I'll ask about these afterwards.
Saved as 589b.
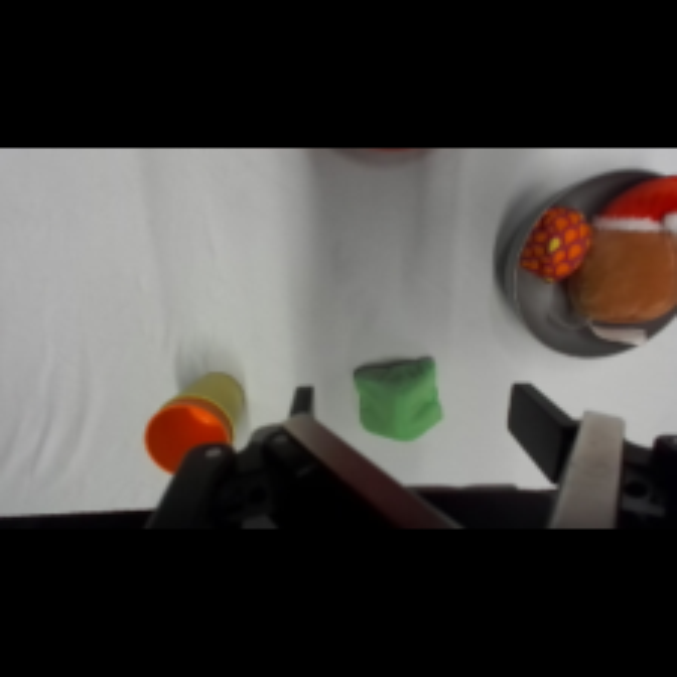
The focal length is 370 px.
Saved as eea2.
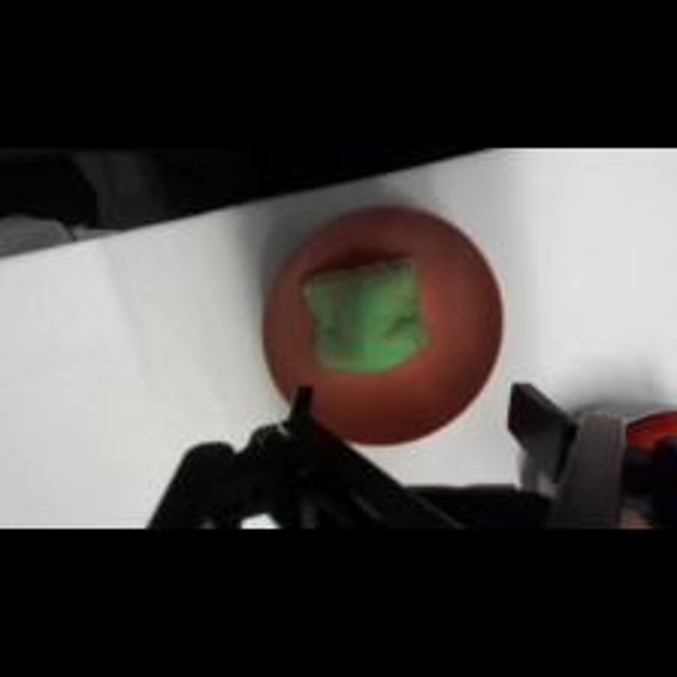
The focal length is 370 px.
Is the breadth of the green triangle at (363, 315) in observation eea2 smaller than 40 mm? no
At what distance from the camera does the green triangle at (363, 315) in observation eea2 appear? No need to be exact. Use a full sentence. The distance between the lens and the green triangle at (363, 315) in observation eea2 is 277 mm.
